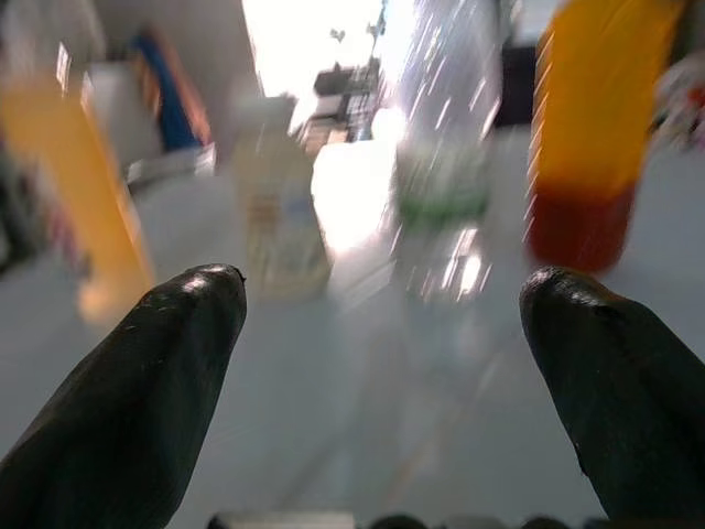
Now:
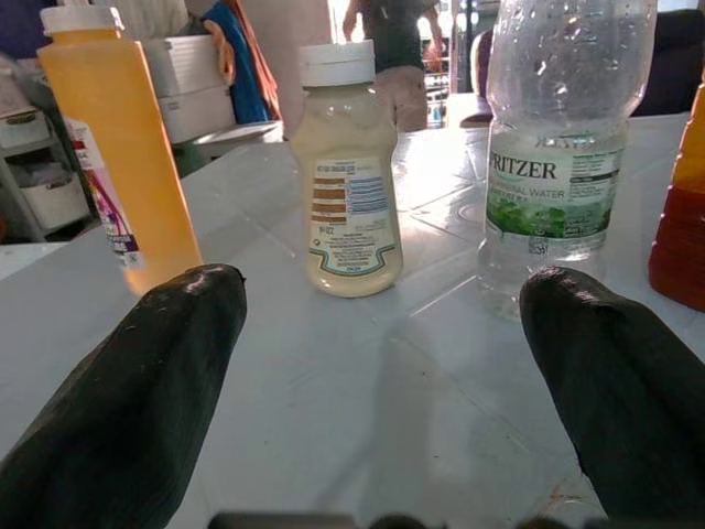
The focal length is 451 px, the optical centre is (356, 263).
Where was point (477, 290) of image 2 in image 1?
[389, 284]
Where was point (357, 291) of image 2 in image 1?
[294, 293]
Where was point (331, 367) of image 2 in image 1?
[277, 352]
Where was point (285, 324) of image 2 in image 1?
hidden
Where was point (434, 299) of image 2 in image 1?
[356, 294]
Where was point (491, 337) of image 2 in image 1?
[399, 317]
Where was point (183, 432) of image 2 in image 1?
on the gripper
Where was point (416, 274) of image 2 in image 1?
[342, 277]
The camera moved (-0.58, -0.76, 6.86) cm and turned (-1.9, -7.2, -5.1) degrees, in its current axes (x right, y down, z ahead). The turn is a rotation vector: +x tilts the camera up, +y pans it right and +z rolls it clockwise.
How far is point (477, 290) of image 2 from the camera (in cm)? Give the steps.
Same point in image 1: (389, 284)
Lens distortion: small
With the camera's turn undone = (389, 284) rotated by (1.9, 7.2, 5.1) degrees = (445, 275)
Disparity in x = 445 - 477 = -32 px
Pixels from centre = 445 - 356 = 89 px
Depth = (focal length × move right - pixels from centre × move ahead) / disparity = (451 × (-0.58) - 89 × 6.86) / (-32) = (-261.58 - 610.54) / (-32) = -872.12 / (-32) = 27.3 cm
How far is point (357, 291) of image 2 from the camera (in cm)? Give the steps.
Same point in image 1: (294, 293)
Lens distortion: small
With the camera's turn undone = (294, 293) rotated by (1.9, 7.2, 5.1) degrees = (349, 275)
Disparity in y = 275 - 291 = -16 px
Pixels from centre = 275 - 263 = 12 px
Depth = (focal length × move down - pixels from centre × move ahead) / disparity = (451 × (-0.76) - 12 × 6.86) / (-16) = (-342.76 - 82.32) / (-16) = -425.08 / (-16) = 26.6 cm
